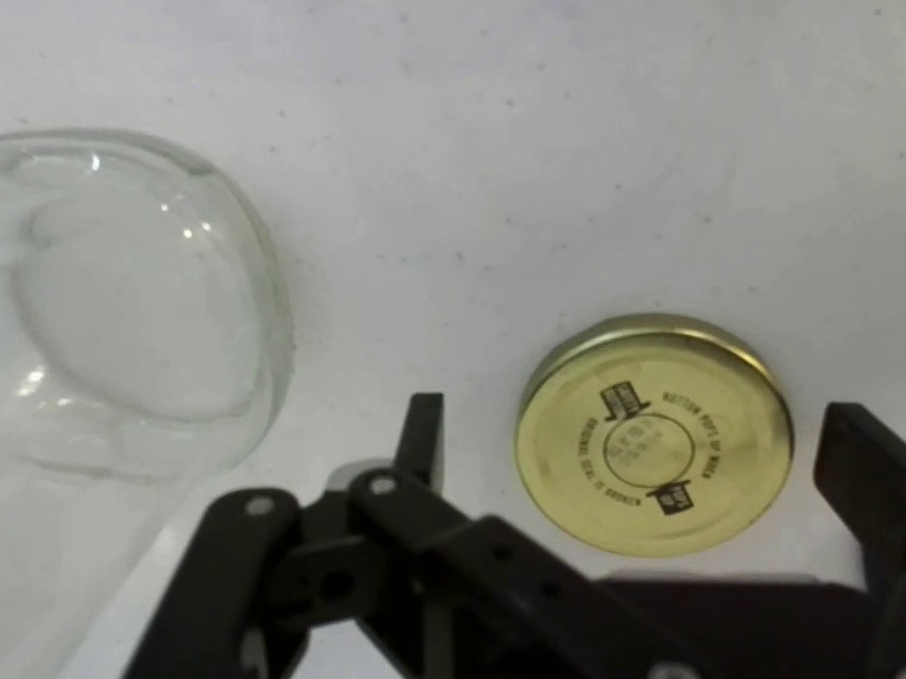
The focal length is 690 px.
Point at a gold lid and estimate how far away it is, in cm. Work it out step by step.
Location: (653, 427)
Edges: (517, 435), (792, 435)
Size in the image = 792 - 517 = 275 px
Real size ~ 6.5 cm
Distance from the camera = focal length * real size / size in the image = 690 * 6.5 / 275 = 16.3 cm
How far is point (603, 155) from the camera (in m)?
0.148
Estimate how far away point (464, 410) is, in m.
0.181
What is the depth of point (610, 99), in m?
0.143
